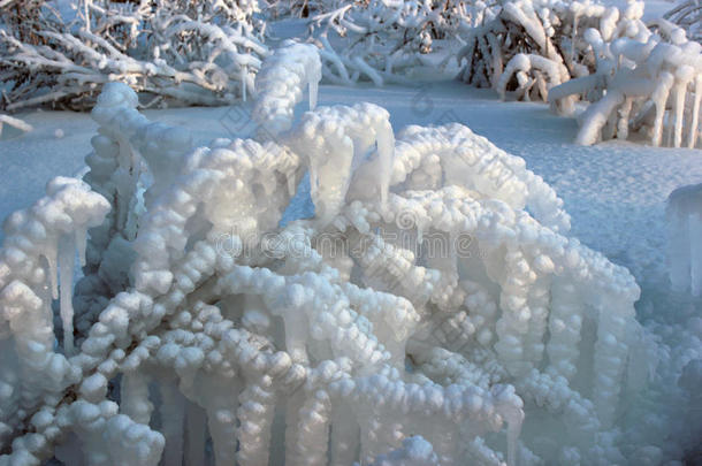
Q: Of the ice-covered shrub at (641, 88) and the icicle at (67, 289), which lies nearer to the camera?
A: icicle
Q: 0.13 feet wide hole, the icicle at (67, 289) pass or not
Reply YES or NO.
A: YES
